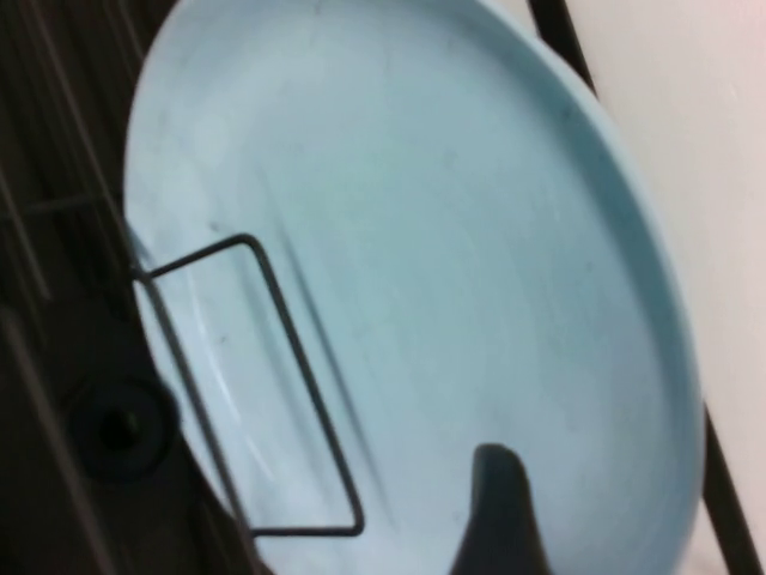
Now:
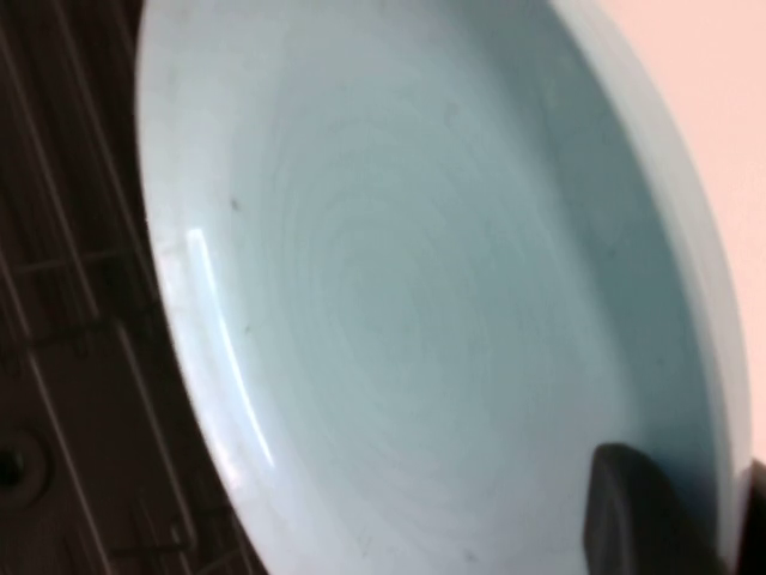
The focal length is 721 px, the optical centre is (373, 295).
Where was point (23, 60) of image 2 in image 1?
out of view
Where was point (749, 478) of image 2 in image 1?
on the gripper
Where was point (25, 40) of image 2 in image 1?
out of view
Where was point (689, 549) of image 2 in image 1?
on the gripper
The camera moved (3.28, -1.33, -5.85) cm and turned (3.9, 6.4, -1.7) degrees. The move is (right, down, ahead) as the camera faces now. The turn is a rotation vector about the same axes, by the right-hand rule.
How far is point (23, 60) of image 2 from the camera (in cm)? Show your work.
Match in image 1: out of view, so can't triangulate
Estimated depth: about 35.9 cm
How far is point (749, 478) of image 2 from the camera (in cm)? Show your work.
Match in image 1: it moves with the camera, so can't triangulate
Estimated depth: about 9.9 cm
